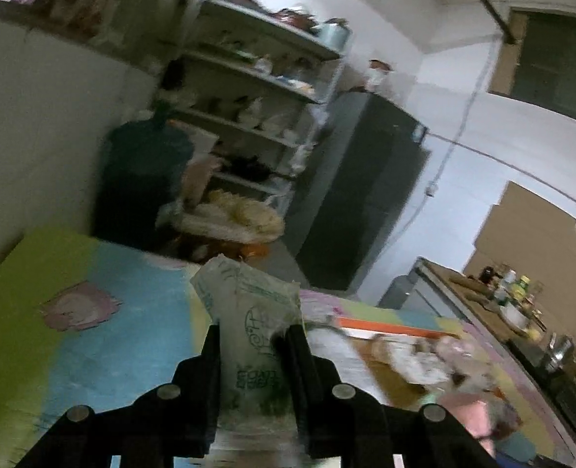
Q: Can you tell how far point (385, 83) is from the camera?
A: The depth is 84.1 inches.
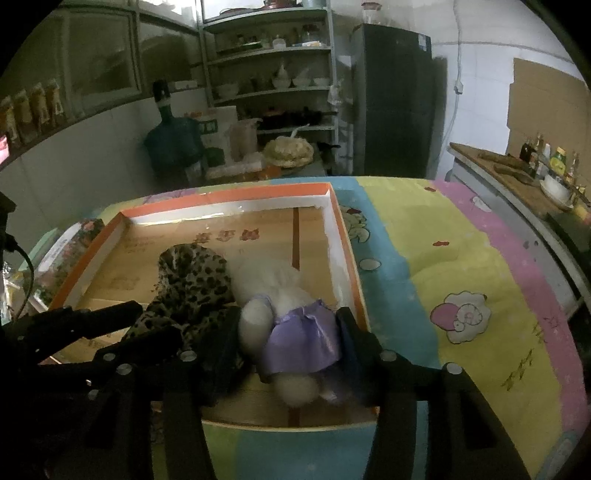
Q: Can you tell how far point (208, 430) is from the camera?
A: The depth is 3.9 inches.
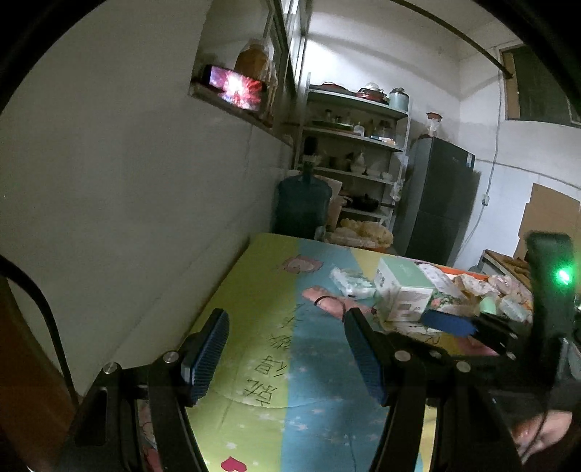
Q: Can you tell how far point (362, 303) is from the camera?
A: The depth is 12.8 inches.
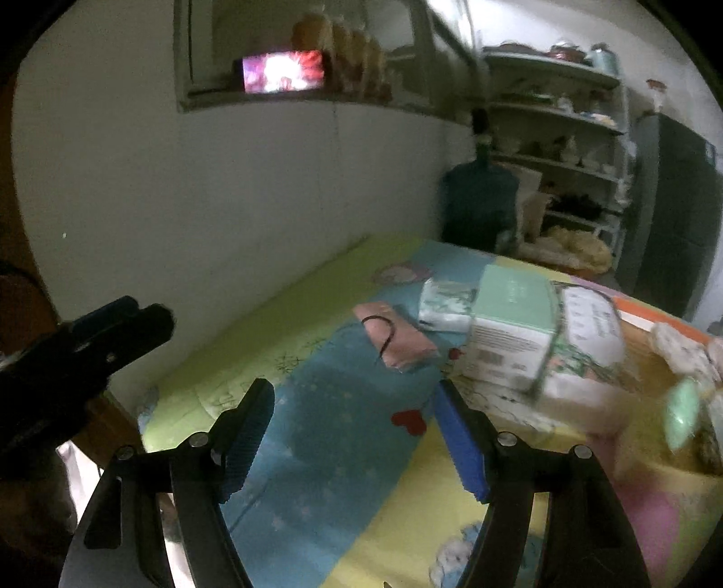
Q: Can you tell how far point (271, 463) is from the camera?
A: The depth is 6.7 inches.
